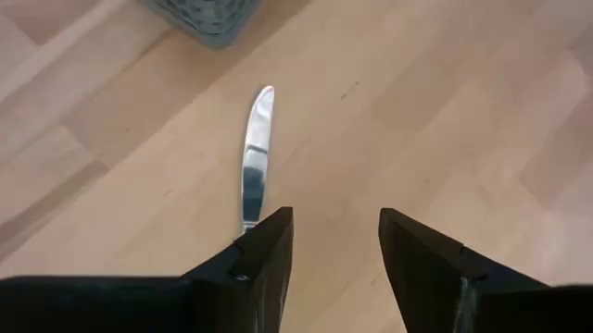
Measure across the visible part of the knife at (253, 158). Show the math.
Actual span ~ 1.9 cm
Opposite edges: (242, 158), (267, 160)
Apparent span = sqrt((267 - 242)**2 + (160 - 158)**2) = 25 px
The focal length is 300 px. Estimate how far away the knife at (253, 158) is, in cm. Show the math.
Depth = focal length * actual span / apparent span = 300 * 1.9 / 25 = 22.8 cm
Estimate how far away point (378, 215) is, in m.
0.250
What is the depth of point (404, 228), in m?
0.085
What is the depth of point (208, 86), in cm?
22.5
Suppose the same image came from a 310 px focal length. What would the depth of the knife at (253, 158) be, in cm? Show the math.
Depth = focal length * actual span / apparent span = 310 * 1.9 / 25 = 23.6 cm
